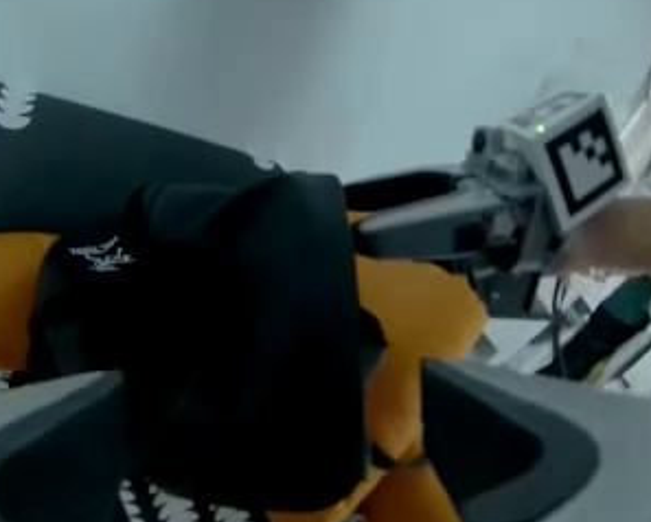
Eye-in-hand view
the surface at [229, 82] z distance from camera (inches) = 19.5
the surface at [297, 123] z distance from camera (inches) = 25.0
the surface at [14, 62] z distance from camera (inches) = 11.3
the surface at [467, 216] z distance from camera (inches) = 7.3
the surface at [58, 211] z distance from camera (inches) = 15.7
